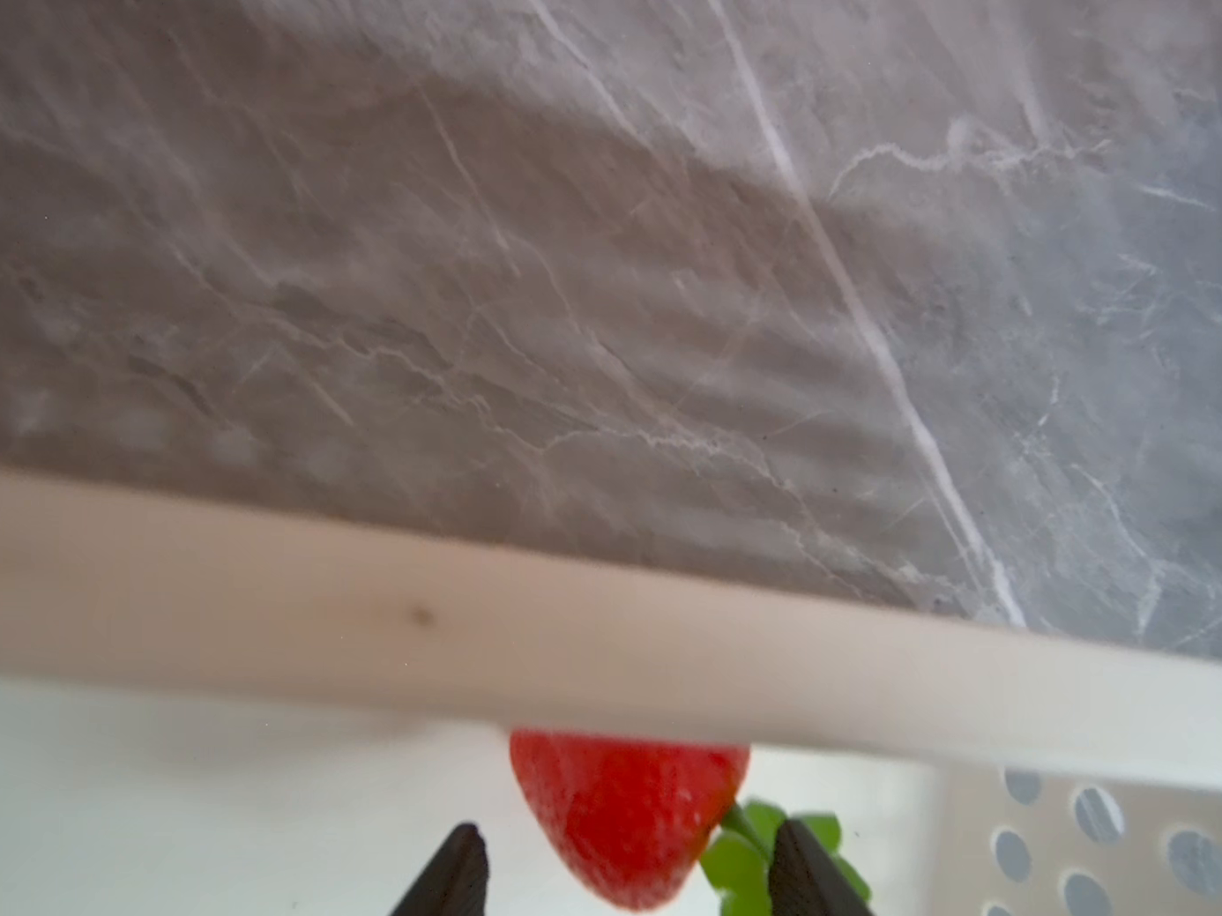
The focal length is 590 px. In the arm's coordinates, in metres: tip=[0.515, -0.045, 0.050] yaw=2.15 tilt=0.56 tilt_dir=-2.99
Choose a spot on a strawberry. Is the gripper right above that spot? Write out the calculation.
Strawberry: pixel (630, 815)
Going straight down, the gripper lands at: (637, 854)
Gap right in the picture ≈ -0.001 m
Gap up in the picture ≈ 0.006 m
Picture right, in the arm's axes = (cos(yaw), sin(yaw)) = (cos(2.15), sin(2.15)) = (-0.547, 0.837)
Picture up, in the arm's axes = (-sin(yaw), cos(yaw)) = (-0.837, -0.547)
Move = gap right × picture right + gap up × picture up = -0.001 × (-0.547, 0.837) + 0.006 × (-0.837, -0.547) = (-0.004, -0.004) m
Target = tip + move = (0.515, -0.045) + (-0.004, -0.004) = (0.511, -0.049) m
Distance to move = √((-0.004)² + (-0.004)²) = 0.006 m
Lined up (within 0.02 m)? 0.006 < 0.02, so yes
